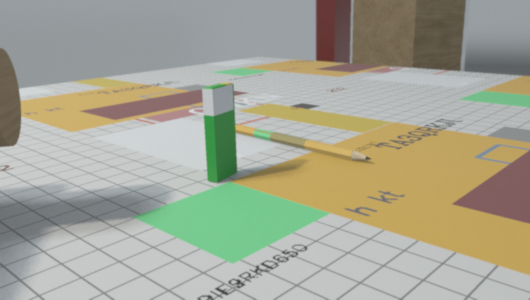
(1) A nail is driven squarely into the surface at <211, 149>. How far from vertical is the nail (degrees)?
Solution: 90 degrees.
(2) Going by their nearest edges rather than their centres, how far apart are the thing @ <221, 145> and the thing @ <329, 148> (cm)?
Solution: 6 centimetres.
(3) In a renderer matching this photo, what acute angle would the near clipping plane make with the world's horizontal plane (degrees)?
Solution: 74 degrees.
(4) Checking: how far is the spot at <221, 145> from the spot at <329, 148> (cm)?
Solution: 8 centimetres.
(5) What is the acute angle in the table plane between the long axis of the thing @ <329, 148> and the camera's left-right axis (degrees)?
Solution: 45 degrees.
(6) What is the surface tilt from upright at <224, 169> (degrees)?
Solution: 0 degrees.
